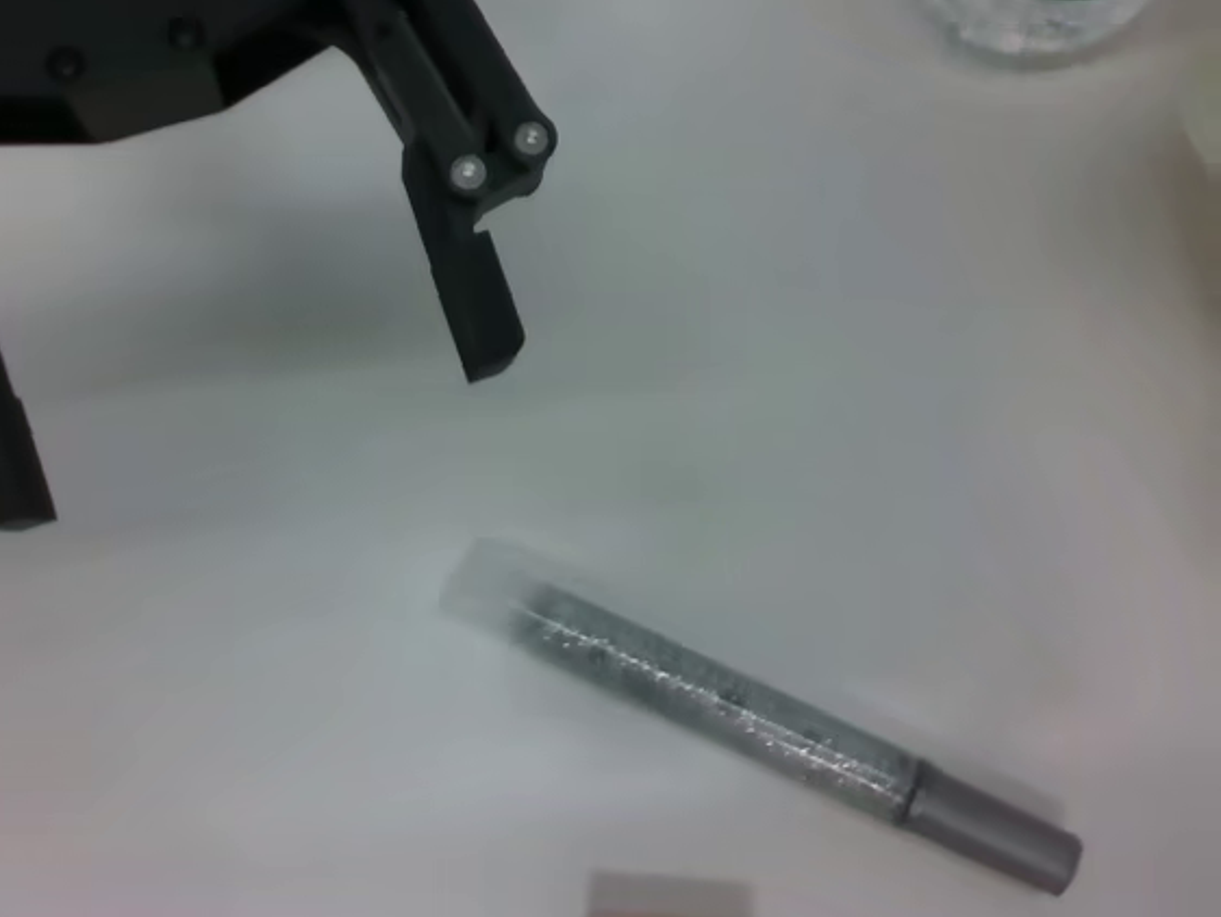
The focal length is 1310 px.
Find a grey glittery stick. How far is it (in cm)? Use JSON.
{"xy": [557, 626], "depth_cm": 26.0}
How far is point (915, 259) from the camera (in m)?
0.295
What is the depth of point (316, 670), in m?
0.268
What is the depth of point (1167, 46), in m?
0.309
